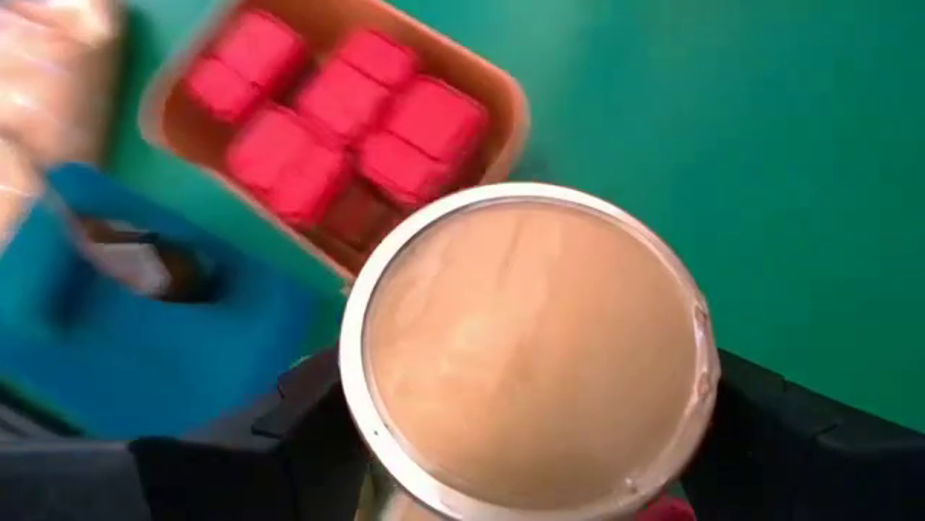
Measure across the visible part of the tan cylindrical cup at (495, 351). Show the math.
Real size: about 6.0 cm
Opposite edges: (338, 351), (716, 351)
Size in pixels = 716 - 338 = 378 px
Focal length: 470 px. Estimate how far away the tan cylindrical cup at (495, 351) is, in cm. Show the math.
Distance from the camera = focal length * real size / size in pixels = 470 * 6.0 / 378 = 7.5 cm
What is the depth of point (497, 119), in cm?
26.9
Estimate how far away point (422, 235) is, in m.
0.09
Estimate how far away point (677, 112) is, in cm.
32.0
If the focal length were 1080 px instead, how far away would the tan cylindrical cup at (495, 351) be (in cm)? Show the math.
Distance from the camera = focal length * real size / size in pixels = 1080 * 6.0 / 378 = 17.1 cm
